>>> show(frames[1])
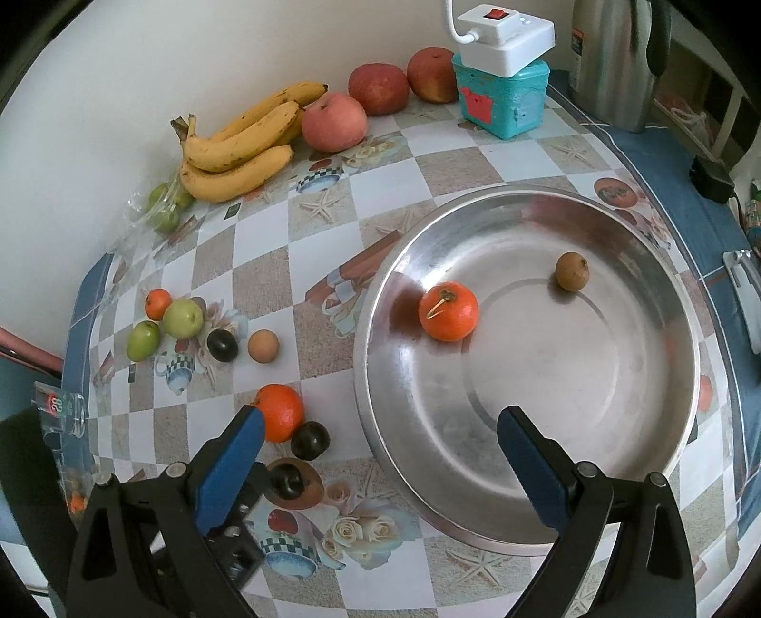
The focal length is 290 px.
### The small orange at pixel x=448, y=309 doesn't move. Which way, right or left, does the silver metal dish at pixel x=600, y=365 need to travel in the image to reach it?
Left

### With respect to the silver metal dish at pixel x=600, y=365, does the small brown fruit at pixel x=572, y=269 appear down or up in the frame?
Up

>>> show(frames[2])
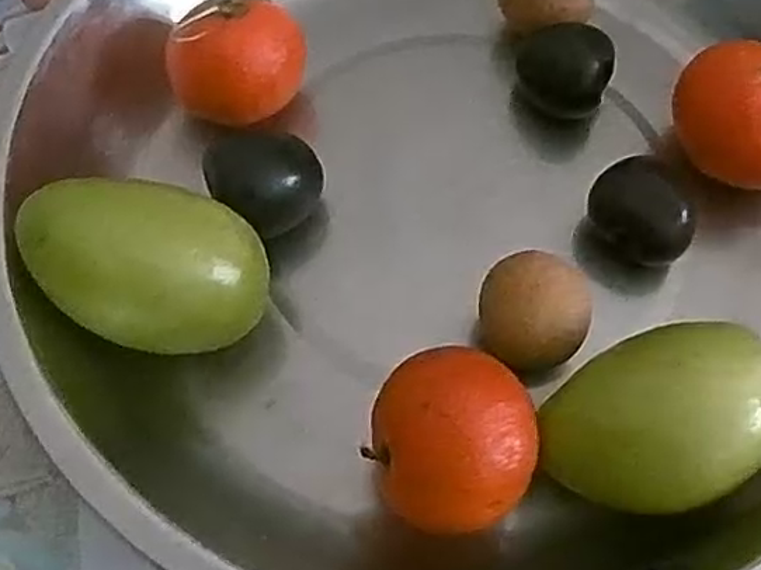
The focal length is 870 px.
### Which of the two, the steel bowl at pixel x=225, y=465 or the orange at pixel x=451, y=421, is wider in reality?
The steel bowl

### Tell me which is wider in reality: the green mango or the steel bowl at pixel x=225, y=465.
The steel bowl

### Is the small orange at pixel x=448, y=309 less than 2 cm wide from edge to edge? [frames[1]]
Nope

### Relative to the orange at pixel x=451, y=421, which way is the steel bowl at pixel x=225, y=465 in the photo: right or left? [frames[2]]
Left

